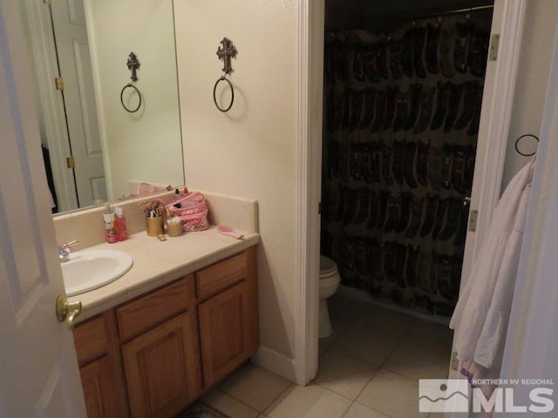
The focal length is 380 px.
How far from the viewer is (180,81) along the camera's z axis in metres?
2.07

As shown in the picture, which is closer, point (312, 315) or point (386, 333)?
point (312, 315)

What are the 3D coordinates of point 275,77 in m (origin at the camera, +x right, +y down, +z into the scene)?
(-0.01, -0.61, 1.74)

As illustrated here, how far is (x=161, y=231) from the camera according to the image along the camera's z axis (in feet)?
6.50

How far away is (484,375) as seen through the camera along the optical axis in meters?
1.35

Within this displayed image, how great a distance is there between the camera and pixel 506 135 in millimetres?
1296

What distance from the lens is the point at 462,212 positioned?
7.84ft

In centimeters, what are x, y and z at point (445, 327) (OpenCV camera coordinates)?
(113, 81, 256)

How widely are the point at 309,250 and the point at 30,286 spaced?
1286 mm

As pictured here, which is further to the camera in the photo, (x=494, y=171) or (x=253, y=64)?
(x=253, y=64)

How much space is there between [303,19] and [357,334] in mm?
1905

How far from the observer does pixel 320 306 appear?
7.99 ft

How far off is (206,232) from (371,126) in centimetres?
137

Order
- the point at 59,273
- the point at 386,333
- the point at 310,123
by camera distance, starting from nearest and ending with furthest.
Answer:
1. the point at 59,273
2. the point at 310,123
3. the point at 386,333

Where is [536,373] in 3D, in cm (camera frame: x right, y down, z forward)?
(36, 23, 53)

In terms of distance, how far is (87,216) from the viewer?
1770mm

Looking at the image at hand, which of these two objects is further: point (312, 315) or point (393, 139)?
point (393, 139)

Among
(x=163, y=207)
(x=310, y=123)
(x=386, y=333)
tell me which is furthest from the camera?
(x=386, y=333)

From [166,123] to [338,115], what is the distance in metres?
1.22

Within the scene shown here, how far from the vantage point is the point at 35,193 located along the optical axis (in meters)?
0.82

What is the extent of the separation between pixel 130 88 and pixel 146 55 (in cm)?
21

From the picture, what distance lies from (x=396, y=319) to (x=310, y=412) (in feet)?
3.54

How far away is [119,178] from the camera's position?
6.48 ft
